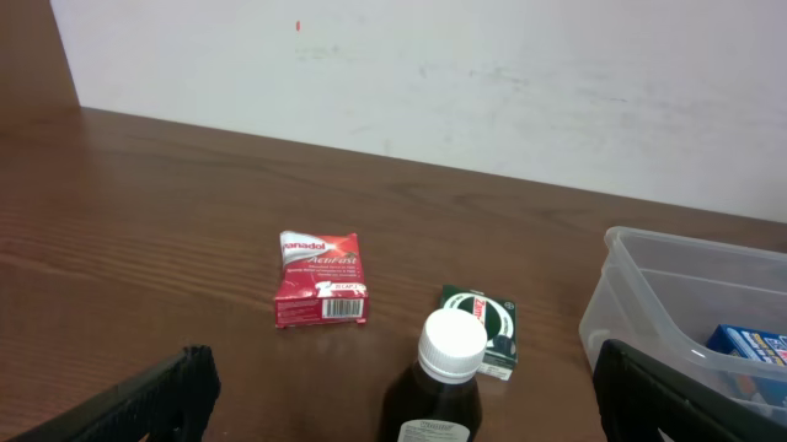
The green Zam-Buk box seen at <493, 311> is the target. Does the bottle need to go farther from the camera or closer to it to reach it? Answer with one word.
farther
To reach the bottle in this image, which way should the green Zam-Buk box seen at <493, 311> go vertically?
down
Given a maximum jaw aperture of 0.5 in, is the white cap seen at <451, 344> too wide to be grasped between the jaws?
yes
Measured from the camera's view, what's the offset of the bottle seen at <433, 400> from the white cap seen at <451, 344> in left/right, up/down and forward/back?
left 0.3 in, then down 1.2 in, then forward 0.4 in
